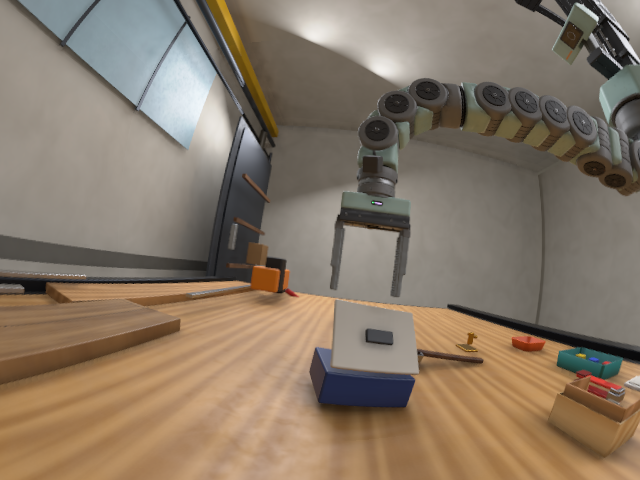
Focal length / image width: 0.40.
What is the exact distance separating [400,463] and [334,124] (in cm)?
391.7

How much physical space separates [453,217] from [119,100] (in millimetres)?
3994

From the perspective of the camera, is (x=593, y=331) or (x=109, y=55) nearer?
(x=109, y=55)

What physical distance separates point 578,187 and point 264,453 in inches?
187.47

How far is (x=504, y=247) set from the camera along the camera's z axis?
10.888 feet

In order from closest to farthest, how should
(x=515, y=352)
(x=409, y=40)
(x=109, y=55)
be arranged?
(x=515, y=352), (x=109, y=55), (x=409, y=40)

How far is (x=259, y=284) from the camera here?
1265 millimetres

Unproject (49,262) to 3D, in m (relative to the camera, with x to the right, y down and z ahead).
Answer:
(-1.320, 0.110, 0.748)

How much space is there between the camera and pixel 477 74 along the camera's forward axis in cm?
192.7

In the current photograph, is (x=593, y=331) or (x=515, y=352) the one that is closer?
(x=515, y=352)

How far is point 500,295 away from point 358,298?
2.284m

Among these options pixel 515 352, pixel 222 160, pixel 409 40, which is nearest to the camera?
pixel 515 352

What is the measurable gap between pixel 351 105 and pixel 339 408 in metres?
3.396

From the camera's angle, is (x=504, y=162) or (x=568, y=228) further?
(x=504, y=162)

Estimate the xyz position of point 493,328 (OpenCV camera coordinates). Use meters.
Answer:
(0.887, 0.452, 1.051)

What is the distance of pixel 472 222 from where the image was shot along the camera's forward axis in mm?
3402

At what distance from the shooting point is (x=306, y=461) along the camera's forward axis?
0.202 metres

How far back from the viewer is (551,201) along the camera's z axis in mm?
3154

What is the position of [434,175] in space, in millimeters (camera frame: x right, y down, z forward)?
(1724, -971, 3522)

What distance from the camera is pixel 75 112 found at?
75.2 centimetres

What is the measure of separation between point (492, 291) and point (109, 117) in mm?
4692

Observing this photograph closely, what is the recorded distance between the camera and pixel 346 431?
0.270 metres

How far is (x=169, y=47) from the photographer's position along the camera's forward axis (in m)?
1.227
